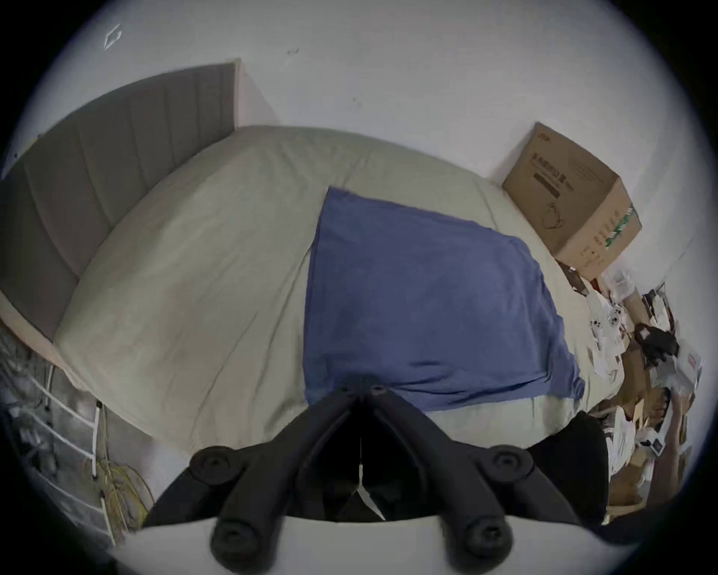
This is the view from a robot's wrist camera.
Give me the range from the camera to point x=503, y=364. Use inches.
11.7 in
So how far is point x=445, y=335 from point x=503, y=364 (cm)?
12.9 cm
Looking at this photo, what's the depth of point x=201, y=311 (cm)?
24.1 cm
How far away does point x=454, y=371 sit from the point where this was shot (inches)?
10.7 in
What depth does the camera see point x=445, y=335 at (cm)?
30.7 cm
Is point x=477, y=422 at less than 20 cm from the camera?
no
